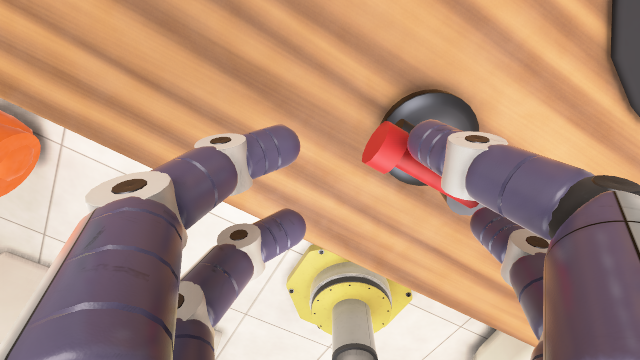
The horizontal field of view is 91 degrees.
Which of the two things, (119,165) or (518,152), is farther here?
(119,165)

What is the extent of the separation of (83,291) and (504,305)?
0.520 m

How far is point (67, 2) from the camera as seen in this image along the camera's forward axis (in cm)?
29.0

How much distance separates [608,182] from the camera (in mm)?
101

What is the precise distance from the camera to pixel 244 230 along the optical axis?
0.189 m

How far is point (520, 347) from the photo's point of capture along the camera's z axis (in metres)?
1.400

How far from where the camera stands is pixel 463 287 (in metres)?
0.436

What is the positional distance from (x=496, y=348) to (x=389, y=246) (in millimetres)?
1531

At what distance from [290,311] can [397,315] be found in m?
0.548

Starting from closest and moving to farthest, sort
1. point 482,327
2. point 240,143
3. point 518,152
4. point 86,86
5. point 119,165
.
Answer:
point 518,152 < point 240,143 < point 86,86 < point 119,165 < point 482,327

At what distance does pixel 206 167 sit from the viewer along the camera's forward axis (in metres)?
0.137

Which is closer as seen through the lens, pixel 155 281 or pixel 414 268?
pixel 155 281

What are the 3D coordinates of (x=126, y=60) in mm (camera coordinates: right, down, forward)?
(-193, -119, 312)

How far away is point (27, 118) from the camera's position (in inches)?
46.41

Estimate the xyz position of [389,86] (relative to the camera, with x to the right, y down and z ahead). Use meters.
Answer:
(0.070, -0.094, 0.316)

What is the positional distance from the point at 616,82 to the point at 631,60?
0.025 metres

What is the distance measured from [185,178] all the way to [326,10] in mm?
231

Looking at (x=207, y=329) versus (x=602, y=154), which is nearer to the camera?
(x=207, y=329)

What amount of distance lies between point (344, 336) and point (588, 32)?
1.165 meters

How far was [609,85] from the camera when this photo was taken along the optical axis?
0.310 metres

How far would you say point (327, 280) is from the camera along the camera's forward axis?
1.347 m

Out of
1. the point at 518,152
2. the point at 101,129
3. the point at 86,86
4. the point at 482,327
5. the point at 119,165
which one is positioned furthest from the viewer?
the point at 482,327

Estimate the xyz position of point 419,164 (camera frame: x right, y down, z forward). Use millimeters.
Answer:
(65, -10, 206)
